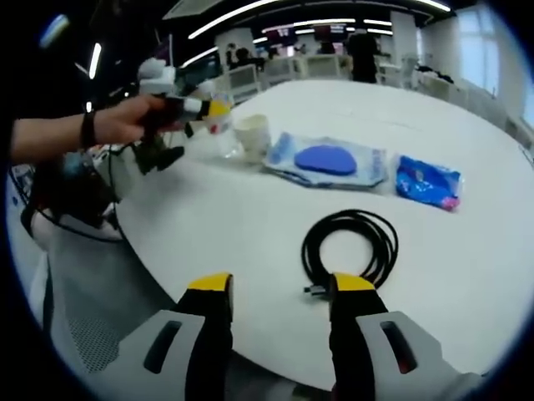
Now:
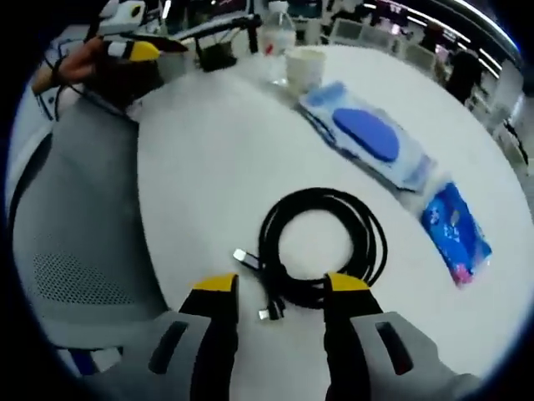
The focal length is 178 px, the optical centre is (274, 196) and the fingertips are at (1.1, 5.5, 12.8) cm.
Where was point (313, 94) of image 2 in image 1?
[271, 153]
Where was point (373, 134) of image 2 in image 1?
[330, 160]
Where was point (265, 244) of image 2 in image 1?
[313, 273]
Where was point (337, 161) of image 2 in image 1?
[320, 195]
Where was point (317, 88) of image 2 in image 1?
[271, 146]
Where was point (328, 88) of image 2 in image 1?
[279, 142]
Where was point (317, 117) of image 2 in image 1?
[286, 170]
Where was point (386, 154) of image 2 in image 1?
[348, 169]
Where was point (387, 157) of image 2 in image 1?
[350, 170]
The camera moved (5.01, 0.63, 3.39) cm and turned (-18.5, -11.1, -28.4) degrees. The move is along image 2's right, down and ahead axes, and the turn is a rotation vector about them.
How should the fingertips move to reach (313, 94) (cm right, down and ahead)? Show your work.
In image 1: (271, 153)
Lens distortion: too large to triangulate
Depth by eye ≈ 22.8 cm
Right of the camera ≈ 5.8 cm
Down from the camera ≈ -15.1 cm
From the fingertips = (right, down, depth) − fingertips = (5.8, -15.1, 22.8) − (1.1, 5.5, 12.8) = (4.7, -20.6, 10.0) cm
Between the fingers? no
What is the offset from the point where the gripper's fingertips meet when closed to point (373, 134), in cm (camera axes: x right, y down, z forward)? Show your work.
In image 1: (330, 160)
Lens distortion: too large to triangulate
Depth by eye ≈ 19.7 cm
Right of the camera ≈ 13.0 cm
Down from the camera ≈ -8.1 cm
From the fingertips = (right, down, depth) − fingertips = (13.0, -8.1, 19.7) − (1.1, 5.5, 12.8) = (11.9, -13.6, 6.9) cm
Between the fingers? no
